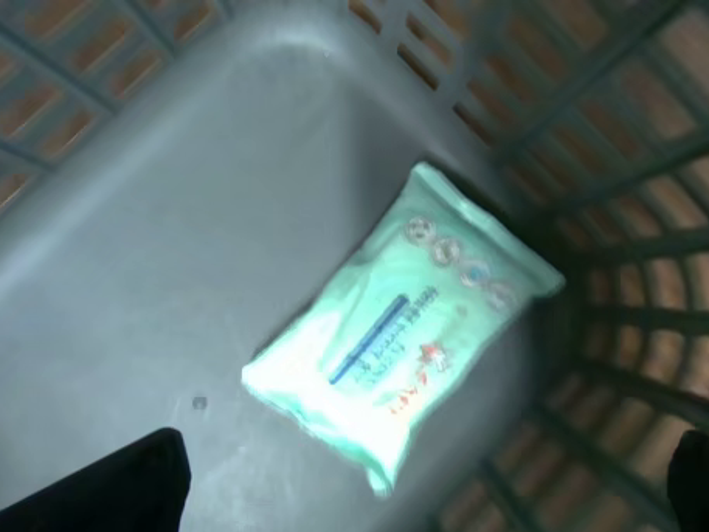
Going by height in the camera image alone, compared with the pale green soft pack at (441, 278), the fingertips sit lower.
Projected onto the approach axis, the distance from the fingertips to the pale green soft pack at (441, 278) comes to 125 mm.
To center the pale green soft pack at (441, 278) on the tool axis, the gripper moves 7 mm to the right and 23 mm down.
